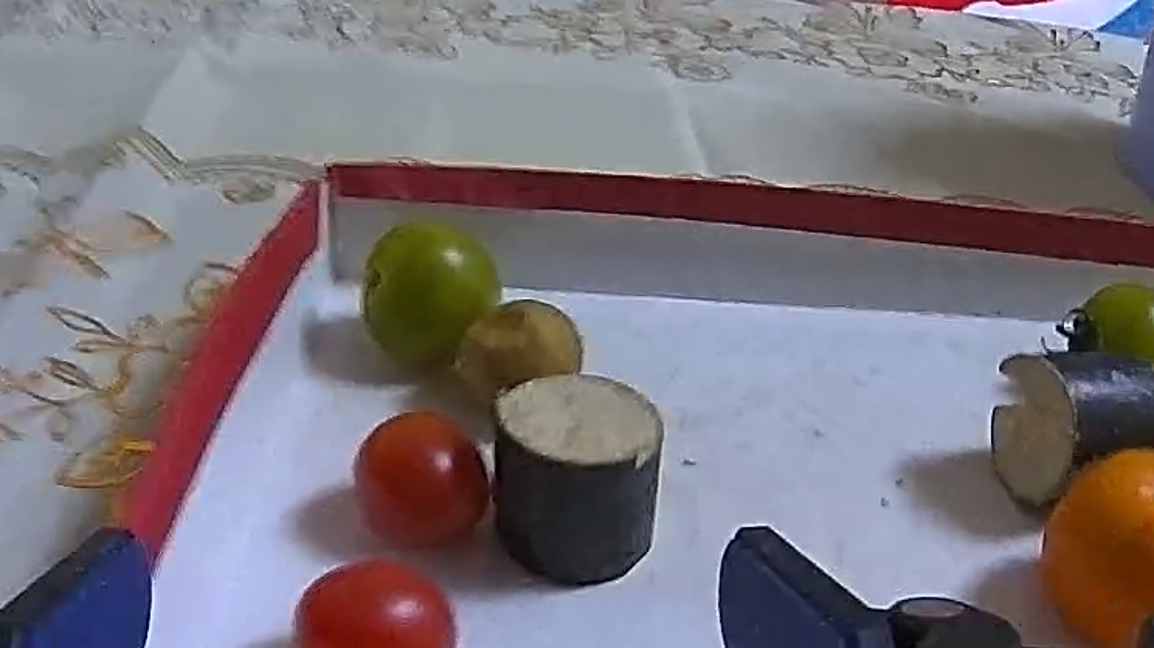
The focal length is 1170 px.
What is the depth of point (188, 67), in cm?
46.0
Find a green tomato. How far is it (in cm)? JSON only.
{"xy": [427, 282], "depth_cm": 27.2}
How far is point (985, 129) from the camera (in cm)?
45.6
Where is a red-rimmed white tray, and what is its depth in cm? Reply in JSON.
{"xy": [815, 338], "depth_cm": 30.2}
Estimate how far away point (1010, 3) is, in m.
1.081
